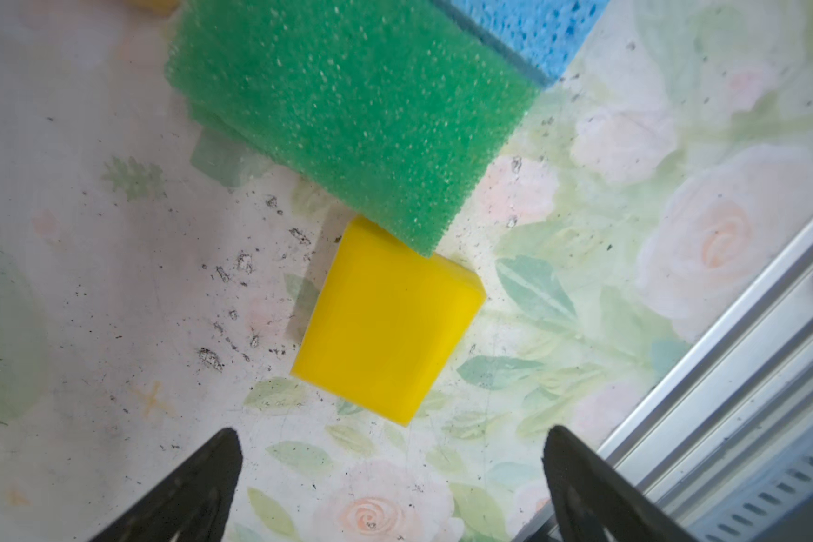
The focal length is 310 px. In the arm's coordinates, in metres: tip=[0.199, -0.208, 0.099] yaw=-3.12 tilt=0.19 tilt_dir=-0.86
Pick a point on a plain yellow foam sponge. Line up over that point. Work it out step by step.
Plain yellow foam sponge: pixel (397, 305)
Where the gripper would land: (407, 336)
Error right in the picture ≈ -0.005 m
Error up in the picture ≈ 0.015 m
Picture right, in the arm's axes = (cos(yaw), sin(yaw)) = (cos(-3.12), sin(-3.12)) = (-1.000, -0.022)
Picture up, in the arm's axes = (-sin(yaw), cos(yaw)) = (0.022, -1.000)
Move = error right * picture right + error up * picture up = -0.005 * (-1.000, -0.022) + 0.015 * (0.022, -1.000) = (0.005, -0.015) m
New position = tip + move = (0.199, -0.208) + (0.005, -0.015) = (0.204, -0.223) m
Distance to move = sqrt(0.005^2 + (-0.015)^2) = 0.016 m
Lined up to begin with (within 0.02 m)? 0.016 < 0.02, so yes
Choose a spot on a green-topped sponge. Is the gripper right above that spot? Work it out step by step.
Green-topped sponge: pixel (357, 88)
Where the gripper would land: (407, 336)
Error right in the picture ≈ -0.017 m
Error up in the picture ≈ 0.098 m
Picture right, in the arm's axes = (cos(yaw), sin(yaw)) = (cos(-3.12), sin(-3.12)) = (-1.000, -0.022)
Picture up, in the arm's axes = (-sin(yaw), cos(yaw)) = (0.022, -1.000)
Move = error right * picture right + error up * picture up = -0.017 * (-1.000, -0.022) + 0.098 * (0.022, -1.000) = (0.019, -0.098) m
New position = tip + move = (0.199, -0.208) + (0.019, -0.098) = (0.218, -0.306) m
Distance to move = sqrt(0.019^2 + (-0.098)^2) = 0.100 m
Lined up (within 0.02 m)? 0.100 >= 0.02, so no
